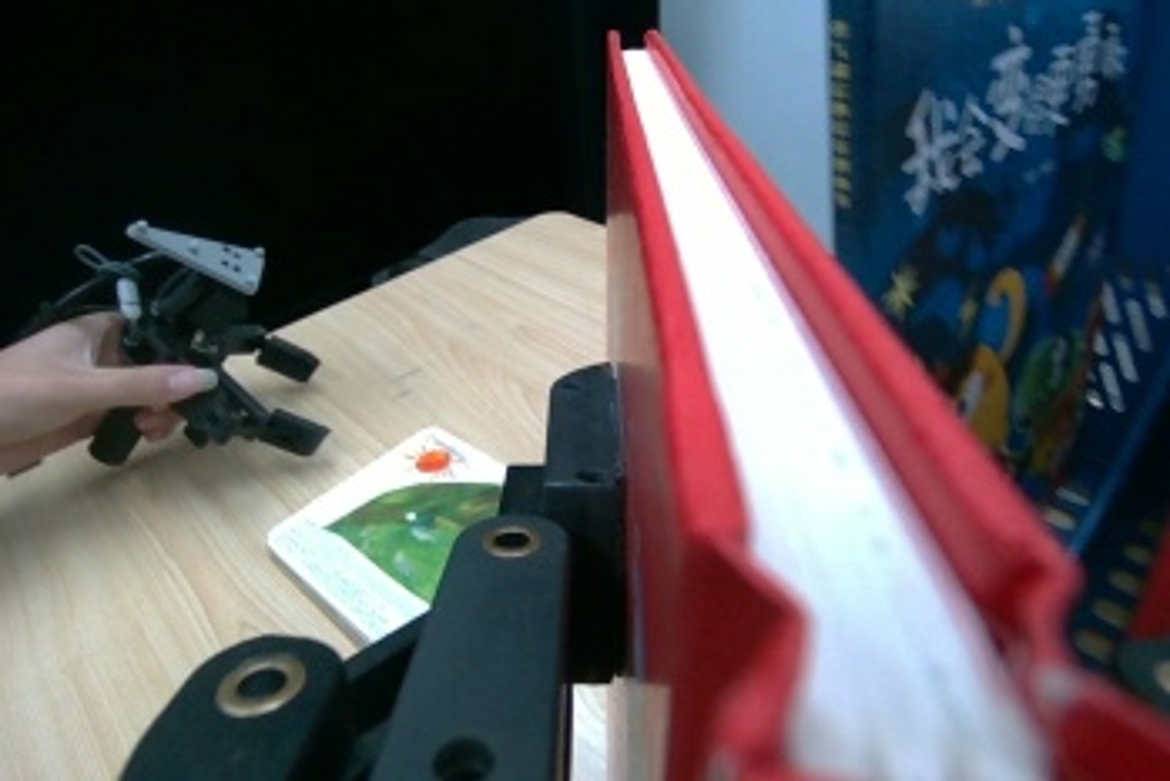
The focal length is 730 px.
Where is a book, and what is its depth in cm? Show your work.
Pixel: (363, 544)
Endpoints: (308, 596), (504, 466)
Apparent size = √((504 - 308)² + (596 - 466)²) = 235 px
True size ≈ 13.0 cm
Depth = focal length · true size / apparent size = 730 · 13.0 / 235 = 40.4 cm
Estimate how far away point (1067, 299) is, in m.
0.326
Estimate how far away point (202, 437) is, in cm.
44.7
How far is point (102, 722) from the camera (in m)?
0.341
